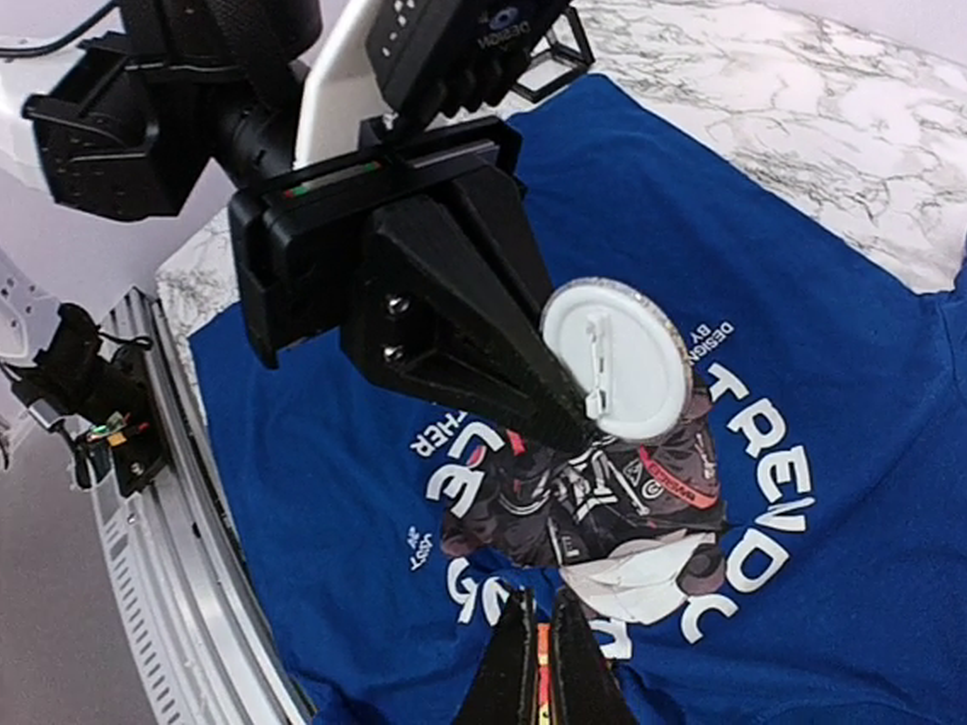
Prompt: To push the royal blue T-shirt seen at (892, 426) off the farther of the photo's left and right edges, which side of it do I poke, right or left?
Response: right

Prompt: Should a person facing the camera turn right to look at the royal blue T-shirt seen at (892, 426)?
Response: no

